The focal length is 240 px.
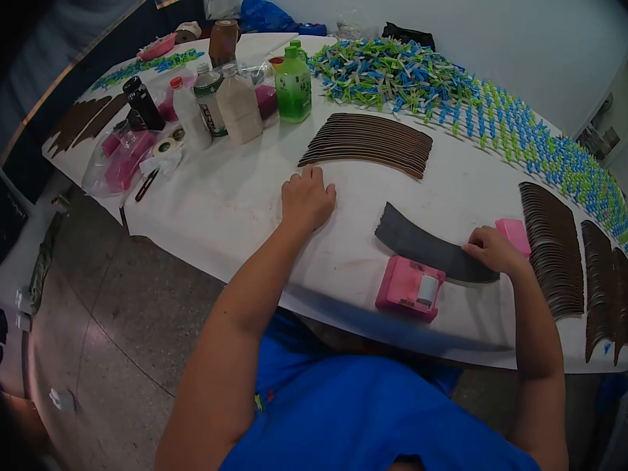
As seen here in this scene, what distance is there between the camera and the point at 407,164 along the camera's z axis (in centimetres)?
53.0

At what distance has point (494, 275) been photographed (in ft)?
1.335

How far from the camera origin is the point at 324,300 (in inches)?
16.97

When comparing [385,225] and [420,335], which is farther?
[385,225]

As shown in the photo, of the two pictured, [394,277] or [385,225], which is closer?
[394,277]

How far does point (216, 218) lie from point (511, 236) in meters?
0.672

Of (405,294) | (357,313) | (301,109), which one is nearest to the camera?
(405,294)

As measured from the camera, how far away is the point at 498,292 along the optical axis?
393mm

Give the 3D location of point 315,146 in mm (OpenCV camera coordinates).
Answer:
(1, -217, 559)

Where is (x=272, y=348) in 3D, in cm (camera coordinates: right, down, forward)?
(-9.7, 24.8, 48.7)

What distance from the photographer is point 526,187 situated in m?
0.501

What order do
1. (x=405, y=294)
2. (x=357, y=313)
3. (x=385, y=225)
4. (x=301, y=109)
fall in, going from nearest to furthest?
(x=405, y=294) < (x=357, y=313) < (x=385, y=225) < (x=301, y=109)

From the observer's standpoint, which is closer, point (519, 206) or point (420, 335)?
point (420, 335)

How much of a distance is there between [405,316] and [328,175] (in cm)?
33.9

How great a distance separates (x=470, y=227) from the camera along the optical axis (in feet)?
1.510

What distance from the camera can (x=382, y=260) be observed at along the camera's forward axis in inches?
17.56

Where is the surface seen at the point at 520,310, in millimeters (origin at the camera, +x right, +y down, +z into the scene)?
(360, 133, 292)

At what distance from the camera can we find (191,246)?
47.9 cm

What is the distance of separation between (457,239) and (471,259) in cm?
5.3

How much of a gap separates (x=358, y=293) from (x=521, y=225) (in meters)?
0.450

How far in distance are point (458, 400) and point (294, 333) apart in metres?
0.967

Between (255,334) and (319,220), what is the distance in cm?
23.6

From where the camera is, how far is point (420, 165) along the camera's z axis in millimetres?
530
